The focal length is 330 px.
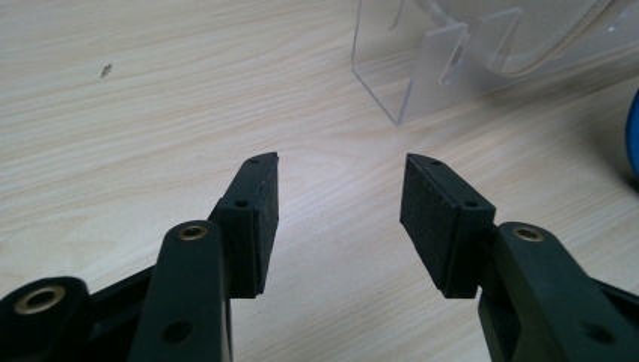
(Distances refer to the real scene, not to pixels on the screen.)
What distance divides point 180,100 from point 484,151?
0.685 ft

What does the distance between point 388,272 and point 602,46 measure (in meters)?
0.26

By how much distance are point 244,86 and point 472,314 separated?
201 millimetres

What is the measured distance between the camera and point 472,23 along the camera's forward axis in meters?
0.18

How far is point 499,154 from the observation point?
8.31 inches

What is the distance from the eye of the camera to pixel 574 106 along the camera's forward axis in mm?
239

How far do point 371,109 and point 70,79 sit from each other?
0.22 m

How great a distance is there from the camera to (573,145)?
0.22 meters

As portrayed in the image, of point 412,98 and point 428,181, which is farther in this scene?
point 412,98

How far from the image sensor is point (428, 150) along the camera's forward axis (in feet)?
0.69

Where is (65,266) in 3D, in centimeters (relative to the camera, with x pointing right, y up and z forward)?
(-12.7, -4.2, 16.2)

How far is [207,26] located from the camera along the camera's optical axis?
277 millimetres

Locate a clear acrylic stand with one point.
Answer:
(422, 77)

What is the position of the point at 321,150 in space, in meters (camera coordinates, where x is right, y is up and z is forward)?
(0.001, 0.020, 0.208)

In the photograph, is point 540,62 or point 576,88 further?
point 576,88

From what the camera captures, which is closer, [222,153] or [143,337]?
[143,337]

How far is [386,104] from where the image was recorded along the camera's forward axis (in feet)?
0.75

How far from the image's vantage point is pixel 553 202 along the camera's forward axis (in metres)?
0.19
